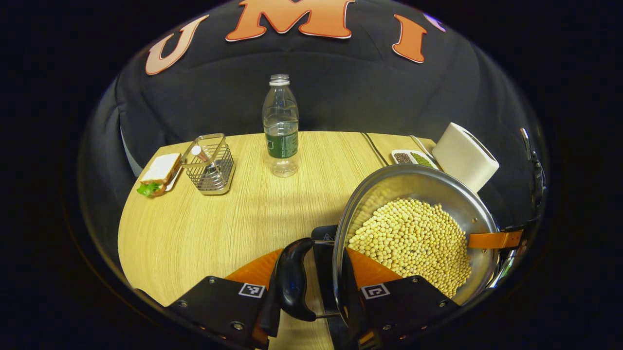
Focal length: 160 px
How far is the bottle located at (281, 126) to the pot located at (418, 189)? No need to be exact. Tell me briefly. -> approx 0.25 m
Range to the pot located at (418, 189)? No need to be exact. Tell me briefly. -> Around 0.20 m.
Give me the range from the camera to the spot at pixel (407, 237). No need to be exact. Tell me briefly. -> 0.17 m or so.
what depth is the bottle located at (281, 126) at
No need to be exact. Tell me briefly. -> Roughly 0.24 m.
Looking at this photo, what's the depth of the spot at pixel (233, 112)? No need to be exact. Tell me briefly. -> It's 0.41 m away.
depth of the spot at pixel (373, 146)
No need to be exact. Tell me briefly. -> Somewhere near 0.43 m.
